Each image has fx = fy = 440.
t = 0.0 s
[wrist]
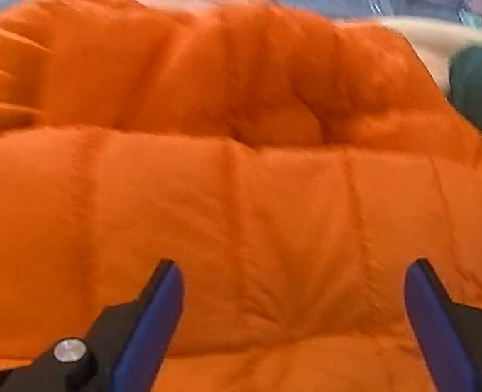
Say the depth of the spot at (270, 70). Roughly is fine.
The camera is separated from the spot at (270, 70) by 0.21 m.
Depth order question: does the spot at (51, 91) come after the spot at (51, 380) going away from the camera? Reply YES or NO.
YES.
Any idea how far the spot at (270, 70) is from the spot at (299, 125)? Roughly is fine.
A straight line from the spot at (270, 70) to the spot at (299, 125) would be 0.03 m long.
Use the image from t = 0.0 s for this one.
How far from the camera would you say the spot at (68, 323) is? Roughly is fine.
The spot at (68, 323) appears at a camera distance of 0.15 m.
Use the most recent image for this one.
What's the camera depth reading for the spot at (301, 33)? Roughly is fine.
The spot at (301, 33) is at a depth of 0.21 m.
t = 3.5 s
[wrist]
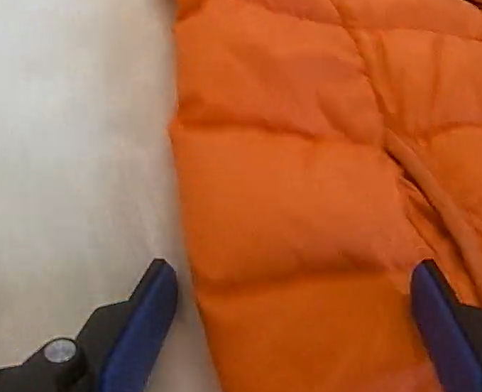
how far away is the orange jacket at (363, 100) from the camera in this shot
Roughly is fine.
The range from the camera to the orange jacket at (363, 100) is 0.15 m.
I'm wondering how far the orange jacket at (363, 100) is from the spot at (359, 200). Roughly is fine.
Measured point to point, the spot at (359, 200) and the orange jacket at (363, 100) are 0.05 m apart.
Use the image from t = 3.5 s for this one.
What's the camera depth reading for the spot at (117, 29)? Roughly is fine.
The spot at (117, 29) appears at a camera distance of 0.16 m.
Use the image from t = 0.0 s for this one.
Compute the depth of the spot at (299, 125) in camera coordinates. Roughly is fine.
Looking through the camera, the spot at (299, 125) is about 0.22 m away.
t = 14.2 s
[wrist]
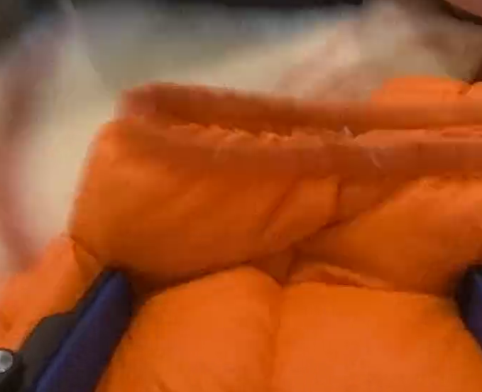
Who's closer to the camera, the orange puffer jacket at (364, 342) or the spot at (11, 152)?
Comparing the orange puffer jacket at (364, 342) with the spot at (11, 152), the nearer to the camera is the orange puffer jacket at (364, 342).
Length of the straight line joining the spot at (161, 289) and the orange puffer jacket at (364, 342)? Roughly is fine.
The distance from the spot at (161, 289) to the orange puffer jacket at (364, 342) is 0.05 m.
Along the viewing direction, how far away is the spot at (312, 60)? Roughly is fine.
Judging by eye, the spot at (312, 60) is 0.17 m from the camera.
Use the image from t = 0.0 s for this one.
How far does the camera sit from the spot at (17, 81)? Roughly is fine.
Seen from the camera, the spot at (17, 81) lies at a depth of 0.18 m.
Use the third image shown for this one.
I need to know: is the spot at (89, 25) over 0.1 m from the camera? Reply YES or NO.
YES.
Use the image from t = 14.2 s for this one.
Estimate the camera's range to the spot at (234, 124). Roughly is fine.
The z-distance from the camera to the spot at (234, 124) is 0.10 m.
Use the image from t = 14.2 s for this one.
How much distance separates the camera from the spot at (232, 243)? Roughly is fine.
The spot at (232, 243) appears at a camera distance of 0.10 m.
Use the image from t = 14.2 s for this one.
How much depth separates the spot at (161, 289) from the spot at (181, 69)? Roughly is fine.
With the spot at (161, 289) set to zero depth, the spot at (181, 69) sits at 0.07 m.
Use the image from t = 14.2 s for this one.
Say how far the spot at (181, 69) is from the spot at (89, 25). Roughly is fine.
The segment joining the spot at (181, 69) and the spot at (89, 25) has a length of 0.06 m.
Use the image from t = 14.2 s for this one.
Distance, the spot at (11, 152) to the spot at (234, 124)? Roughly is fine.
The vector from the spot at (11, 152) to the spot at (234, 124) has a length of 0.11 m.
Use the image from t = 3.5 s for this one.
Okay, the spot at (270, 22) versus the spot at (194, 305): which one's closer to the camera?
Between the spot at (270, 22) and the spot at (194, 305), the one closer to the camera is the spot at (194, 305).
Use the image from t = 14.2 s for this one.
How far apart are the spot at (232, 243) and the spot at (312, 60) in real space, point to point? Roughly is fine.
From the spot at (232, 243) to the spot at (312, 60) it is 0.10 m.
